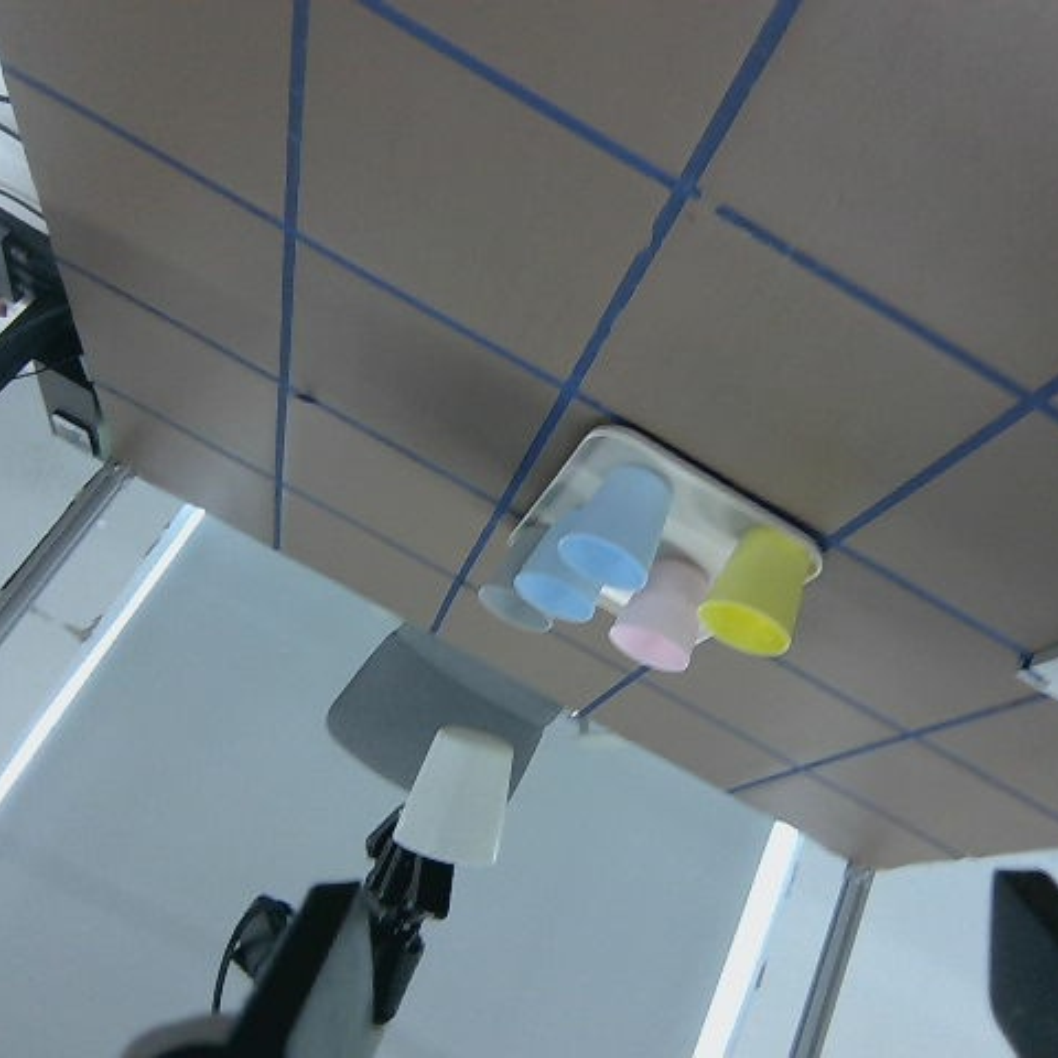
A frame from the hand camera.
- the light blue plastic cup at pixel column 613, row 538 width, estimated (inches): 2.7
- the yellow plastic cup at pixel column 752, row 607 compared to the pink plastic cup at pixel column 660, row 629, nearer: yellow plastic cup
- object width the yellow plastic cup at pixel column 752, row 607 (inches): 2.5
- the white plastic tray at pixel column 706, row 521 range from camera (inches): 33.9
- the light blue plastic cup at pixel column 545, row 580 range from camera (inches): 35.3
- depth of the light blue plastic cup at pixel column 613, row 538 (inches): 31.1
